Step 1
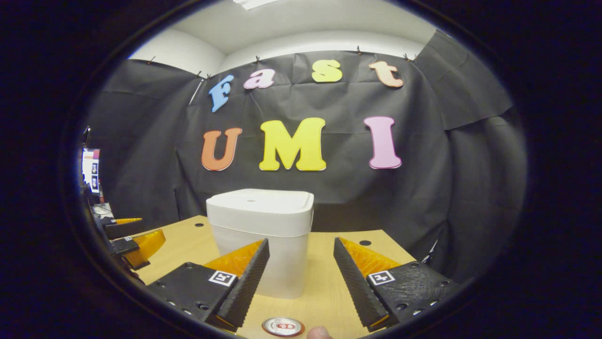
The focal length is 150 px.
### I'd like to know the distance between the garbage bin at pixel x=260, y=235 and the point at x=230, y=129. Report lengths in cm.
~84.1 centimetres.

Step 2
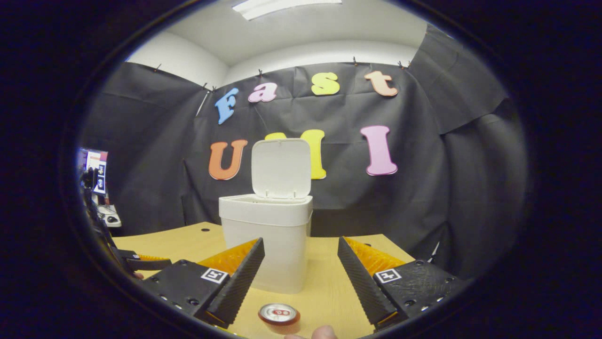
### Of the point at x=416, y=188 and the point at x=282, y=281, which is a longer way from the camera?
The point at x=416, y=188.

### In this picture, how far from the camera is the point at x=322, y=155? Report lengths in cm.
~77.7 centimetres.

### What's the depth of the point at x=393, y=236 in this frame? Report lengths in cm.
~65.6 centimetres.

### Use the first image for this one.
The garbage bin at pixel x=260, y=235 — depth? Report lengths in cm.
~22.1 centimetres.

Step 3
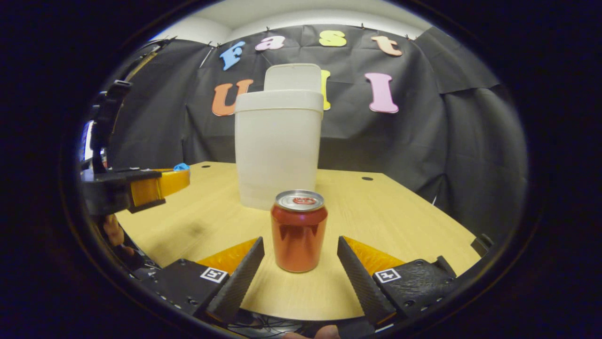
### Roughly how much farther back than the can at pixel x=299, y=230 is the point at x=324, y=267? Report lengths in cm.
~3.5 centimetres.

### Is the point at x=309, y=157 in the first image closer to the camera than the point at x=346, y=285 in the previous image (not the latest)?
No.

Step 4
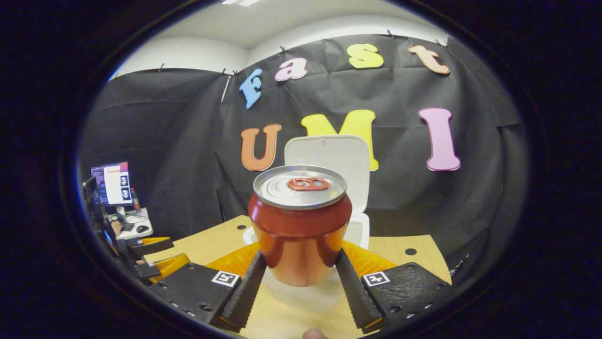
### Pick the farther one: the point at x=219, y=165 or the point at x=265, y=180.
The point at x=219, y=165.

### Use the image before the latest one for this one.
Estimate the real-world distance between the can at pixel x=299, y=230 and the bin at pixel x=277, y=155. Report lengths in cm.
~20.2 centimetres.

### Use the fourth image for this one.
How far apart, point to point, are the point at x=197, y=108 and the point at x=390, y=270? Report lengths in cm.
~132.0 centimetres.

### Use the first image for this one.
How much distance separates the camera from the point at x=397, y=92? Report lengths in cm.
~58.6 centimetres.

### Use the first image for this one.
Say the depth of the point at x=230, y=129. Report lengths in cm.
~82.5 centimetres.

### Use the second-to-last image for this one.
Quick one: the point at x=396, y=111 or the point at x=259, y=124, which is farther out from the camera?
The point at x=396, y=111.

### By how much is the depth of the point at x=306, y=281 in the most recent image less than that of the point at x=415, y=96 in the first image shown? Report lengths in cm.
44.2 centimetres.

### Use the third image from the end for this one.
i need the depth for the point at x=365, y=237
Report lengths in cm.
~68.7 centimetres.

